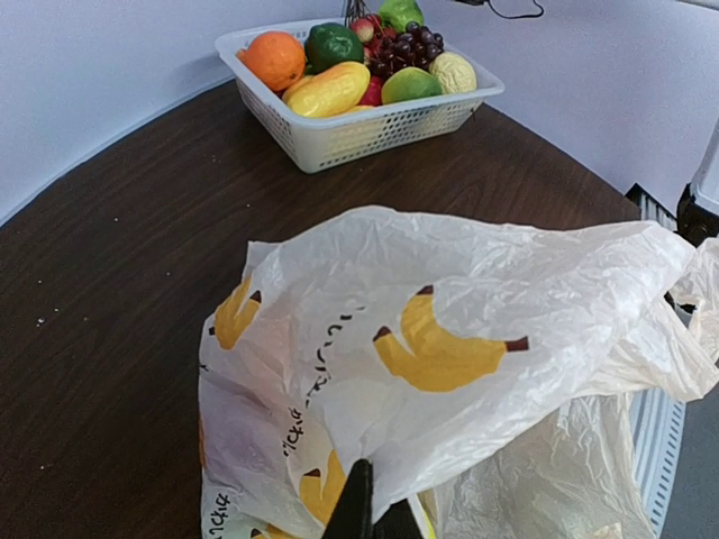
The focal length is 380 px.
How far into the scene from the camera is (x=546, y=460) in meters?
0.245

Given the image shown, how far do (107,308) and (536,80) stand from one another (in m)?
0.760

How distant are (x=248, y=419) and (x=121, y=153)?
1.309 feet

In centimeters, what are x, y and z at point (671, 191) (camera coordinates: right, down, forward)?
(60.0, -17.8, 57.1)

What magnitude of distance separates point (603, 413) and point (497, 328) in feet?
0.627

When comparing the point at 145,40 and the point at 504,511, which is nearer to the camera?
the point at 504,511

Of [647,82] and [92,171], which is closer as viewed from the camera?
[92,171]

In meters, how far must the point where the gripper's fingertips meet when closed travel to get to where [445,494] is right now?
0.213

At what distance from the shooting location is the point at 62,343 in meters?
0.268

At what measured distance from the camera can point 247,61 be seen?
37.0cm

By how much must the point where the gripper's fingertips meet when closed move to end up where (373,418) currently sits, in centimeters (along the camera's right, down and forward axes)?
(0.0, -1.3, 1.3)

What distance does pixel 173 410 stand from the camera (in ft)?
0.875

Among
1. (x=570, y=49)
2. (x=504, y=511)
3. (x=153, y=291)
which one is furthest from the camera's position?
(x=570, y=49)

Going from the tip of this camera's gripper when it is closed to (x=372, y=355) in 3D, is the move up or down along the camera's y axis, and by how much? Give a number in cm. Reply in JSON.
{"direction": "up", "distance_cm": 2.8}

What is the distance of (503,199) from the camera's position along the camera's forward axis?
0.487 m

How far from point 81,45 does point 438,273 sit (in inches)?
19.53

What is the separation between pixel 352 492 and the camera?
7.4cm

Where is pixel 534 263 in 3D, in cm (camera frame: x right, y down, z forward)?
(6.6, -0.7, 14.1)

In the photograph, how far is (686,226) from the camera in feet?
1.308

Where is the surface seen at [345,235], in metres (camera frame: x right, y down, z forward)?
(-0.011, -0.023, 0.185)

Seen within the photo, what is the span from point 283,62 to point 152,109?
0.249m

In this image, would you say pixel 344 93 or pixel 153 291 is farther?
pixel 344 93

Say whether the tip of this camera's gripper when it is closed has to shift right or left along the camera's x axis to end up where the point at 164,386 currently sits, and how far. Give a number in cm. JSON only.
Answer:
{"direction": "left", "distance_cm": 17.1}

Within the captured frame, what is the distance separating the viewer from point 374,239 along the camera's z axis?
0.176 meters

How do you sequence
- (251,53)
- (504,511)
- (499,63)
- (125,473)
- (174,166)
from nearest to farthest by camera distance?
(125,473) < (504,511) < (251,53) < (174,166) < (499,63)

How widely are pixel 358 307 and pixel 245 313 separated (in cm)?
8.1

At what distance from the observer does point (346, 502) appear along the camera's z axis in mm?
70
